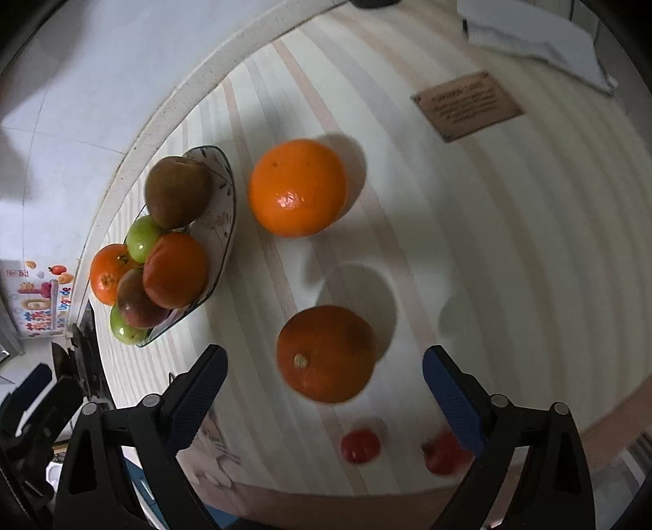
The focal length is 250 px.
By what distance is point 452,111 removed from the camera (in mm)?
130

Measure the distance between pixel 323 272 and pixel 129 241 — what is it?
205mm

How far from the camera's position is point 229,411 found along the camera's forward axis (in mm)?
210

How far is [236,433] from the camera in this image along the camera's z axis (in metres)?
0.206

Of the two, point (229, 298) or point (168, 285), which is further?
point (229, 298)

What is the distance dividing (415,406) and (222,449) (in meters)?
0.220

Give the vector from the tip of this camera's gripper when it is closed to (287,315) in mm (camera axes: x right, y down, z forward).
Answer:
(-28, -8, 51)

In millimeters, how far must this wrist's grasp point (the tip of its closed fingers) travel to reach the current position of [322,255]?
65

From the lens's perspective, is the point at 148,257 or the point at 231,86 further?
the point at 231,86

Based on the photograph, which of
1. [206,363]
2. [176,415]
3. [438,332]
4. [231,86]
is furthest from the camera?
[231,86]

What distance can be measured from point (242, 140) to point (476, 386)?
25.7 cm

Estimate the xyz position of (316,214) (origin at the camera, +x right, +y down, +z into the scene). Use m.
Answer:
(-0.004, -0.034, 0.132)

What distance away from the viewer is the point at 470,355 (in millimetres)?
126

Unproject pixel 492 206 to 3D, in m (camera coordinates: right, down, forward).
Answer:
(0.100, -0.042, 0.122)

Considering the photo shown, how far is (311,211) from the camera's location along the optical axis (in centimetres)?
13.1

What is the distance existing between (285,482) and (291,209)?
239 millimetres

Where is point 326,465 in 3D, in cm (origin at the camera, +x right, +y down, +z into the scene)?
(0.2, 15.3, 16.3)

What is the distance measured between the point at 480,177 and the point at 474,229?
0.113 ft

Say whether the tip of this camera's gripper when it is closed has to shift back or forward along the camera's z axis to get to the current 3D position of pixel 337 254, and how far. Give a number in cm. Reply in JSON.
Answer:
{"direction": "forward", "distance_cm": 3.6}

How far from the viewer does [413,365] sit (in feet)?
0.463

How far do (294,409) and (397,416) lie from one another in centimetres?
8.1

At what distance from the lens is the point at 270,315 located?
18.7 cm

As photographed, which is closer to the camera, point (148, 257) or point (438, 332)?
point (438, 332)

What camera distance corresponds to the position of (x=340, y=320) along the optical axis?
12.0 cm

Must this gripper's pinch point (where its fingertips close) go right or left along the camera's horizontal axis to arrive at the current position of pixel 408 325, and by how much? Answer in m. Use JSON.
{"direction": "right", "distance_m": 0.050}

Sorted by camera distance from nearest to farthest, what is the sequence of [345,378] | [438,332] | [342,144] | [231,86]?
[345,378], [438,332], [342,144], [231,86]

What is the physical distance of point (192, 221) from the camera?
0.223 metres
